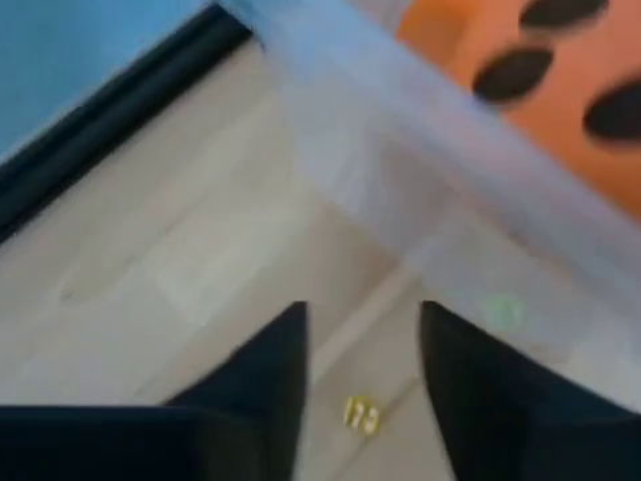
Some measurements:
Question: How far apart, point to point, are the spot at pixel (51, 206) and the spot at pixel (156, 40) (meters)?
Answer: Estimated: 0.107 meters.

Question: How far apart, point to point, are the spot at pixel (386, 250) and the spot at pixel (171, 318) (meters)?
Answer: Estimated: 0.113 meters.

Question: How far apart, point to point, are the spot at pixel (241, 250) and the spot at pixel (357, 191) (meters)?
Answer: Estimated: 0.069 meters.

Question: What is the depth value of the spot at pixel (241, 250) (meters)?
Answer: Looks like 0.220 meters.

Question: Tell me the distance from the viewpoint to the spot at pixel (51, 206). Give it in meters.
Answer: It's 0.216 meters away.

Question: What's the camera depth reading for the spot at pixel (386, 250) (meters)?
Answer: Estimated at 0.227 meters.

Question: Distance of the spot at pixel (171, 318) from the lens (meters)?
Answer: The spot at pixel (171, 318) sits about 0.208 meters away.

